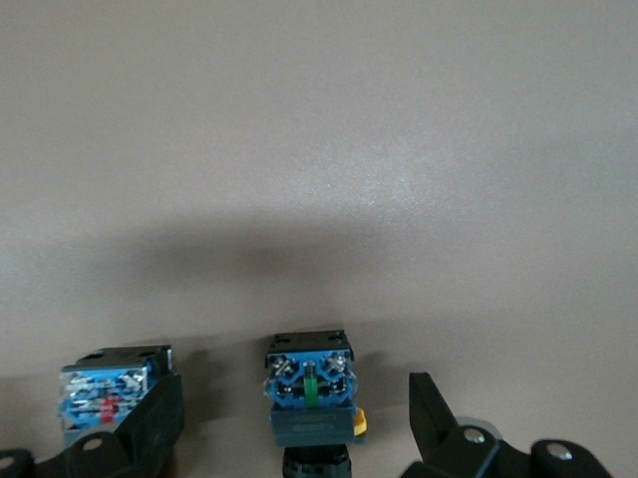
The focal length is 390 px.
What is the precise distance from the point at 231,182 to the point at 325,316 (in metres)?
0.07

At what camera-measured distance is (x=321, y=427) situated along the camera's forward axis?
6.08 inches

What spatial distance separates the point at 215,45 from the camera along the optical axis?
0.17 meters

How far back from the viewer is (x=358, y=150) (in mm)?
176

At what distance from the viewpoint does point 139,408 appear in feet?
0.40

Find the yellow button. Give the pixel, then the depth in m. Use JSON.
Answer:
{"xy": [360, 422], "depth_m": 0.161}

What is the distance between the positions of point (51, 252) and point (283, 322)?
11.1 centimetres

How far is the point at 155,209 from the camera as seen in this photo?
17.5 cm

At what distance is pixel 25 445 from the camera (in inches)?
7.13

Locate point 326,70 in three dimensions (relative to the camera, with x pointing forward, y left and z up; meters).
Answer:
(0.174, -0.002, 0.077)

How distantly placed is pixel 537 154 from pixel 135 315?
201 mm

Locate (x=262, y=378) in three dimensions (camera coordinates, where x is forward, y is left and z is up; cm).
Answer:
(18.2, 2.8, -6.5)

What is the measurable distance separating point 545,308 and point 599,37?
0.419 ft

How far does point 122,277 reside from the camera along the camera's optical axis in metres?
0.18

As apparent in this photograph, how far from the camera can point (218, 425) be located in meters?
0.18
